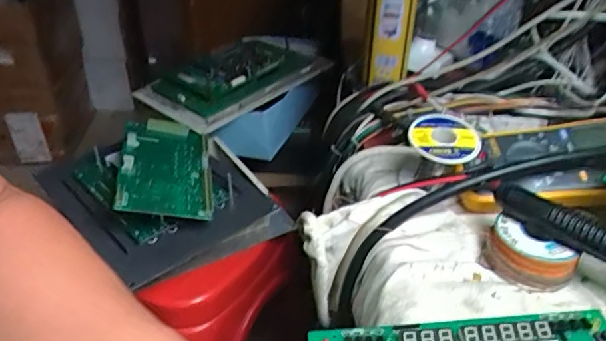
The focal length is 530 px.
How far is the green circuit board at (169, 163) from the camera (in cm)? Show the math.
Edge pixels: (162, 120), (162, 216)
Real size ~ 13.1 cm
Size in pixels = 216 - 120 = 96 px
Depth = focal length * real size / size in pixels = 530 * 13.1 / 96 = 72.3 cm
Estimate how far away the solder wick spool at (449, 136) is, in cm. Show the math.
Edge pixels: (407, 129), (481, 149)
Real size ~ 7.1 cm
Size in pixels = sqrt((481 - 407)**2 + (149 - 129)**2) = 77 px
Depth = focal length * real size / size in pixels = 530 * 7.1 / 77 = 48.9 cm
